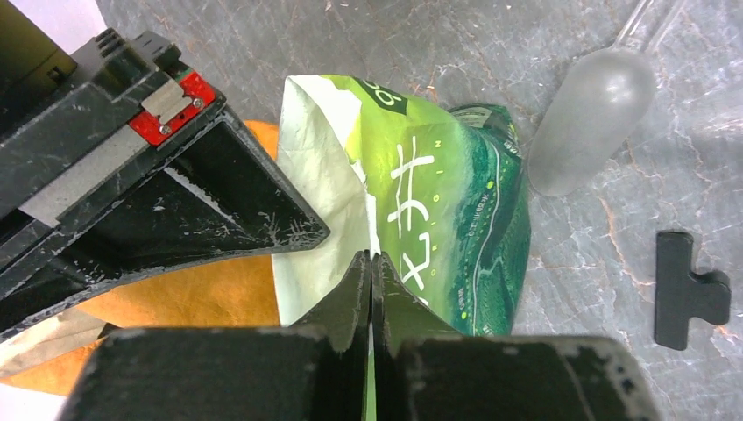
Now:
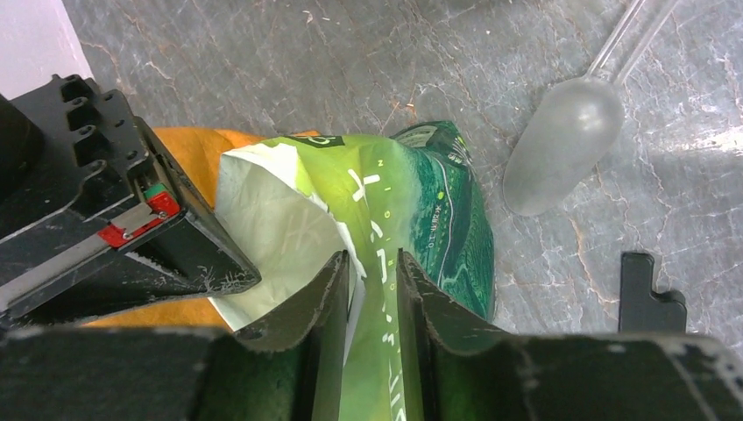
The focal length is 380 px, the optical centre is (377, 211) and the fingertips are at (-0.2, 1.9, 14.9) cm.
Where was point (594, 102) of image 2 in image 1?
[623, 72]
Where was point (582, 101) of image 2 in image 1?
[610, 72]
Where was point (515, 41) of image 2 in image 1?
[537, 14]
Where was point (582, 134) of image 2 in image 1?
[610, 107]
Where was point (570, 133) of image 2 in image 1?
[598, 107]
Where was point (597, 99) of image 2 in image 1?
[627, 69]
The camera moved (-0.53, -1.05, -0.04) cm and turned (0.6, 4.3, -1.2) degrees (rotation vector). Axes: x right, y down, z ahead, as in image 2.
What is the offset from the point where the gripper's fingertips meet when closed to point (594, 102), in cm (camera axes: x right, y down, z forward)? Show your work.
Same point in image 1: (623, 72)
Lens distortion: small
Without the rotation = (623, 72) rotated by (-0.6, -4.3, 1.2) degrees = (586, 87)
Shift in y = 87 − 102 = -15 px
Pixels from centre = 87 − 211 = -124 px
Depth = (focal length × move down − pixels from centre × move ahead) ÷ shift = (380 × (-1.05) − (-124) × (-0.04)) ÷ (-15) = (-399 − 4.96) ÷ (-15) = -403.96 ÷ (-15) = 26.9 cm
Right of the camera ≈ 15.5 cm
Down from the camera ≈ -7.8 cm
Offset = (right, down, depth) − fingertips = (15.5, -7.8, 26.9) − (-0.2, 1.9, 14.9) = (15.7, -9.7, 12.0) cm
Between the fingers? no
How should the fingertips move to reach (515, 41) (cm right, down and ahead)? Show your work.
Same point in image 1: (537, 14)
Lens distortion: small
Without the rotation = (537, 14) rotated by (-0.6, -4.3, 1.2) degrees = (508, 27)
Shift in y = 27 − 41 = -14 px
Pixels from centre = 27 − 211 = -184 px
Depth = (focal length × move down − pixels from centre × move ahead) ÷ shift = (380 × (-1.05) − (-184) × (-0.04)) ÷ (-14) = (-399 − 7.36) ÷ (-14) = -406.36 ÷ (-14) = 29.0 cm
Right of the camera = (x − centre x) × depth ÷ focal length = (515 − 377) × 29.0 ÷ 380 = 10.5 cm
Down from the camera = (y − centre y) × depth ÷ focal length = (41 − 211) × 29.0 ÷ 380 = -13.0 cm
Offset = (right, down, depth) − fingertips = (10.5, -13.0, 29.0) − (-0.2, 1.9, 14.9) = (10.7, -14.9, 14.1) cm
Between the fingers? no
